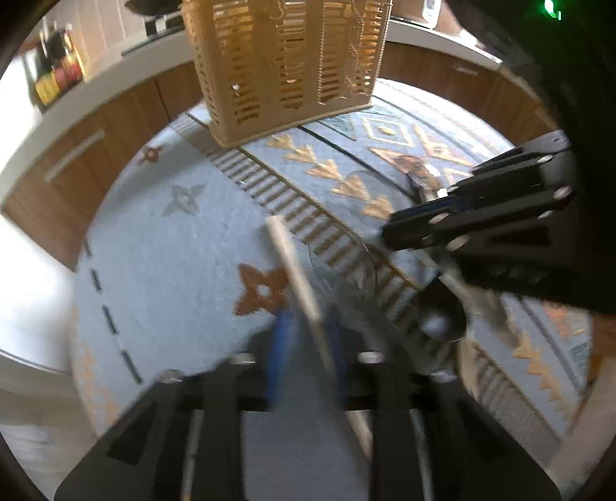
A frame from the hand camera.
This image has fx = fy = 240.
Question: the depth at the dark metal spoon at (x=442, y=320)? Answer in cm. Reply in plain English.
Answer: The distance between the lens and the dark metal spoon at (x=442, y=320) is 12.3cm.

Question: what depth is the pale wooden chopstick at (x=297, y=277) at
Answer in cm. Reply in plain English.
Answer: The pale wooden chopstick at (x=297, y=277) appears at a camera distance of 13.9cm.

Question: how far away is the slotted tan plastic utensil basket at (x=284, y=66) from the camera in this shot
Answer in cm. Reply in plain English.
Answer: Looking through the camera, the slotted tan plastic utensil basket at (x=284, y=66) is about 14.9cm away.

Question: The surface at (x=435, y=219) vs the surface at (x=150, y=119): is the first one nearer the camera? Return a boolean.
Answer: true

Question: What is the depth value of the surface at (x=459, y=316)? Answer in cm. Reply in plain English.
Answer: The camera is separated from the surface at (x=459, y=316) by 12.0cm.

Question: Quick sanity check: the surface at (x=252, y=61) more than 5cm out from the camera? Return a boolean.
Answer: true

